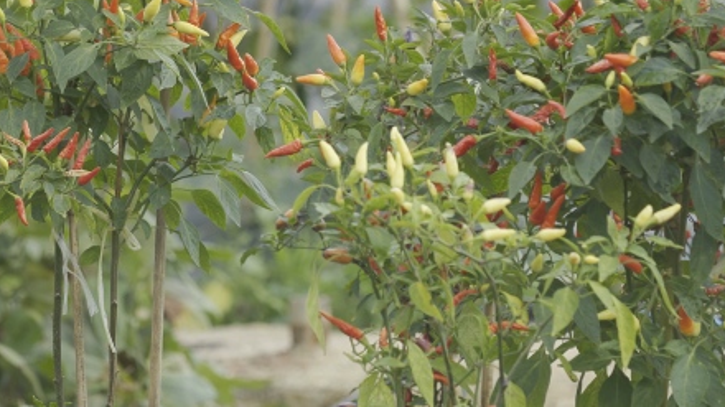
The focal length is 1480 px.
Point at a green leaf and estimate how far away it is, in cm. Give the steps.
Position in the image: (620, 320)
Opposite edges: (594, 280), (633, 353)
Apparent span = √((633 - 594)² + (353 - 280)²) = 83 px
Physical span ≈ 8.0 cm
Depth = focal length × physical span / apparent span = 1480 × 8.0 / 83 = 142.7 cm
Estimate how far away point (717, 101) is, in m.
1.453
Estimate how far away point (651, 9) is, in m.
1.556
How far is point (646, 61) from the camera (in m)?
1.514
